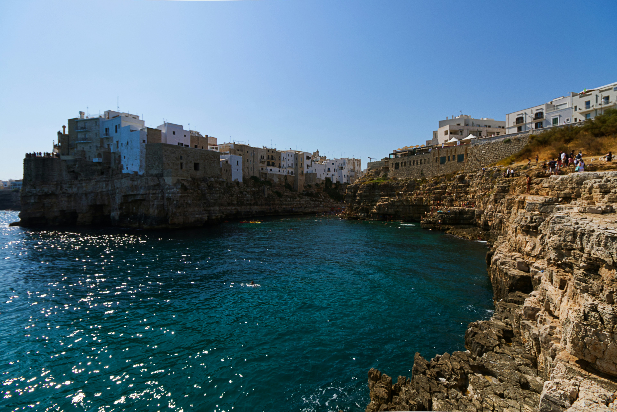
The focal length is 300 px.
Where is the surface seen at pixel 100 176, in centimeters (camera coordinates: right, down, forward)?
(-3723, -522, 5300)

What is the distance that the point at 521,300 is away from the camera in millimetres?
11984

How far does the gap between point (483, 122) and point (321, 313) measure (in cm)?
6776

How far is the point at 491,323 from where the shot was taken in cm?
1066

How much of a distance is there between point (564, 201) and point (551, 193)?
5.27 feet

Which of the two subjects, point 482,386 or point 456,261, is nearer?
point 482,386

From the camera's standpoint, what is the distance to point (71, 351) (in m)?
11.8

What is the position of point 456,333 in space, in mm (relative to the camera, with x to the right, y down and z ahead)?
(5984, 5165, 11992)

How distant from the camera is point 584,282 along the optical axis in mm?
5824

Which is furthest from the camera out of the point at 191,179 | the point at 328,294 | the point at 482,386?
the point at 191,179

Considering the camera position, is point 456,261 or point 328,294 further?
point 456,261

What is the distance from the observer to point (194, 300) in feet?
55.6

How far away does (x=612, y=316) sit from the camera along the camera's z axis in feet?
16.9

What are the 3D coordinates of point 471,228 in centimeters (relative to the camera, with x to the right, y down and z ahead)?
(2035, 286, 3706)

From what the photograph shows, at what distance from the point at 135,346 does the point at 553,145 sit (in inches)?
1653

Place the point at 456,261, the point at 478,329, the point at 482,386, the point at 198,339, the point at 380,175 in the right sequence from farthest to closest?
the point at 380,175, the point at 456,261, the point at 198,339, the point at 478,329, the point at 482,386

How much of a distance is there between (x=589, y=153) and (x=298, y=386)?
1300 inches

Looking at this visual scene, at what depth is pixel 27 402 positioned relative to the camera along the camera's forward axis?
30.1 feet

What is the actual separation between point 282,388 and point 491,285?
1395 cm

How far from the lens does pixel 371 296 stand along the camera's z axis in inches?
656

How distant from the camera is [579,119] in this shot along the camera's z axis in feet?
132

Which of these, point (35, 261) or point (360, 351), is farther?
point (35, 261)

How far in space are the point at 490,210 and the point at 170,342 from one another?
3241 cm
